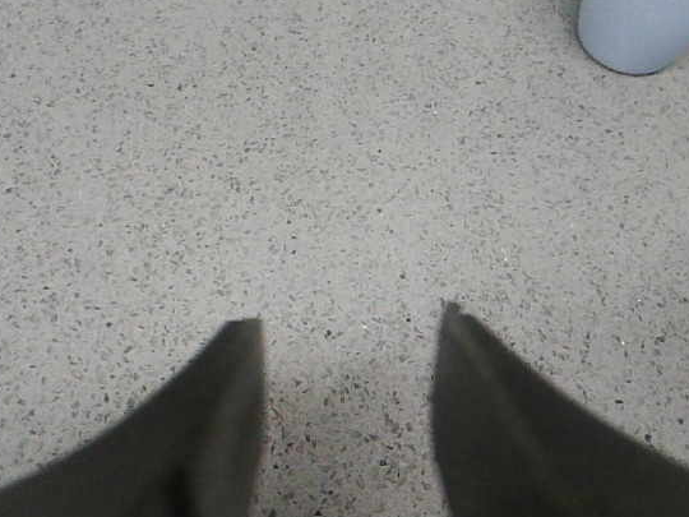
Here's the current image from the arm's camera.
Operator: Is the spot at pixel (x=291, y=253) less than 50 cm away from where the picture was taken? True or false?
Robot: true
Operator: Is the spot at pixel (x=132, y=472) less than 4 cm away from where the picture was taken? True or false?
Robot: false
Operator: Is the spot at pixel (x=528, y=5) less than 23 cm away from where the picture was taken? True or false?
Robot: false
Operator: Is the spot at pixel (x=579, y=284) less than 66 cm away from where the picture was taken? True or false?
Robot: true
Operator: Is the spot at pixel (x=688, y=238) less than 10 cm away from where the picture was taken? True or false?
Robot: false
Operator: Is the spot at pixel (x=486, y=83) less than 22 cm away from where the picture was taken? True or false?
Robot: false
